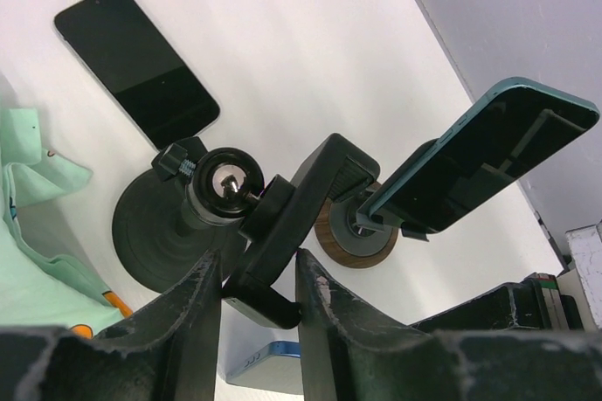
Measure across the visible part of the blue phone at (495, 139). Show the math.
Actual size: about 13.1 cm
Endpoints: (390, 212), (563, 92)
Apparent size = sqrt((563 - 390)^2 + (212 - 92)^2) = 211 px
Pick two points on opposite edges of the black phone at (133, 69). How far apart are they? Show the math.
Actual size: about 6.9 cm
Endpoints: (108, 90), (167, 42)
Apparent size = sqrt((167 - 108)^2 + (90 - 42)^2) = 76 px
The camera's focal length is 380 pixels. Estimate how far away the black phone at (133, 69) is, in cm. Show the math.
Distance = focal length * actual size / apparent size = 380 * 6.9 / 76 = 34.5 cm
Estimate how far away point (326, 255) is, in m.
0.365
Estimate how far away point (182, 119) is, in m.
0.332
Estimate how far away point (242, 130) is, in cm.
35.5
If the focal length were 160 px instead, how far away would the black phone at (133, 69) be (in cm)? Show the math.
Distance = focal length * actual size / apparent size = 160 * 6.9 / 76 = 14.5 cm
